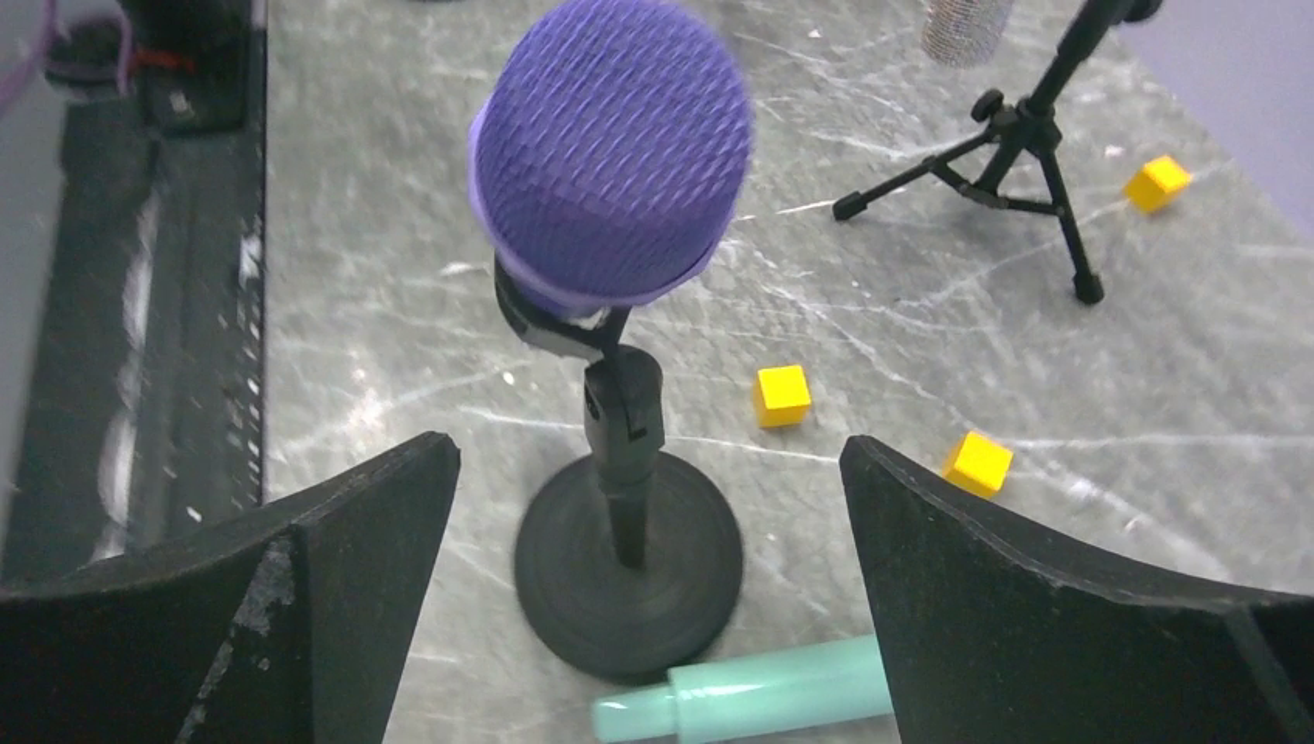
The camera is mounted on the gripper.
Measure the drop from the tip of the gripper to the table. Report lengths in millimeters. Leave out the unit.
208
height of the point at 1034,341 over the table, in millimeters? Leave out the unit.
0
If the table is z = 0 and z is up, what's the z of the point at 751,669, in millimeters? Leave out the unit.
27
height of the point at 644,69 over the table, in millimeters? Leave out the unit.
280
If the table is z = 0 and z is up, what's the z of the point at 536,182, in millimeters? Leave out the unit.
273
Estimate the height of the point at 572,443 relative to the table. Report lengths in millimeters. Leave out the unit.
0
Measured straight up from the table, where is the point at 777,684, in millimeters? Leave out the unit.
30
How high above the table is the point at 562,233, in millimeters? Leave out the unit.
266
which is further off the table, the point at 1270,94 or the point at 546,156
point at 546,156
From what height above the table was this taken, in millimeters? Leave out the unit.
348
